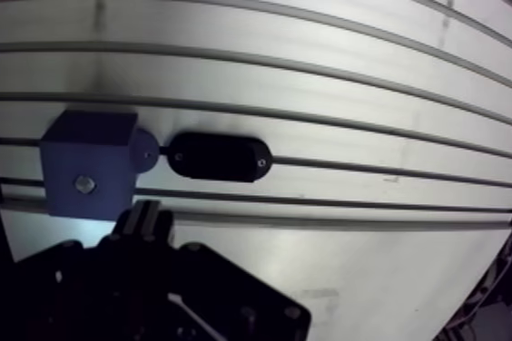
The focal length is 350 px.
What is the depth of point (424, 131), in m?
0.35
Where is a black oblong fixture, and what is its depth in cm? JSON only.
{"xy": [207, 156], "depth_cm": 32.8}
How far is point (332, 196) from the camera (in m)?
0.39
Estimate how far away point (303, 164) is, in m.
0.36
